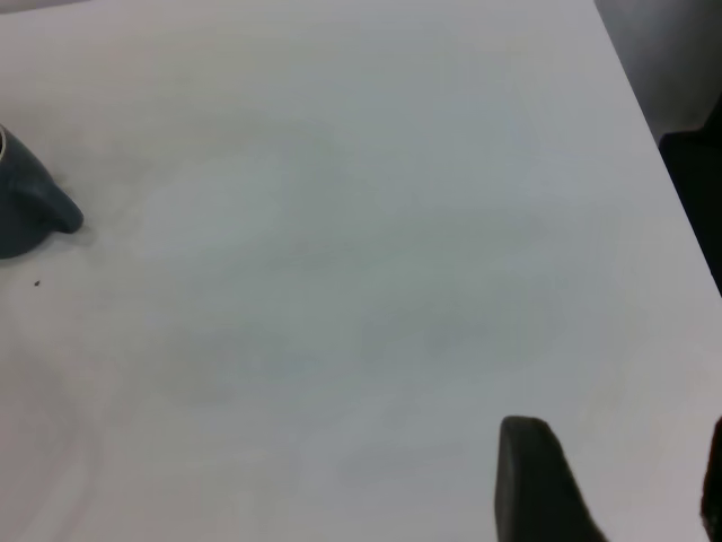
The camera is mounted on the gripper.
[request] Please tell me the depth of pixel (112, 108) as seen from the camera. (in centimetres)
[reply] Around 64.0cm.
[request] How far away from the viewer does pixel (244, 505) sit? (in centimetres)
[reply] Around 45.7cm.
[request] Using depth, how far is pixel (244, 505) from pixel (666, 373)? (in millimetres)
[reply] Around 306mm.
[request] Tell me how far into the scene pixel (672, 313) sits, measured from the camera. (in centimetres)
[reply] Around 51.1cm.
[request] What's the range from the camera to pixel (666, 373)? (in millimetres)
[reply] Around 488mm.
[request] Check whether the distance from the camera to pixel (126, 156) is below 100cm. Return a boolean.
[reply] True
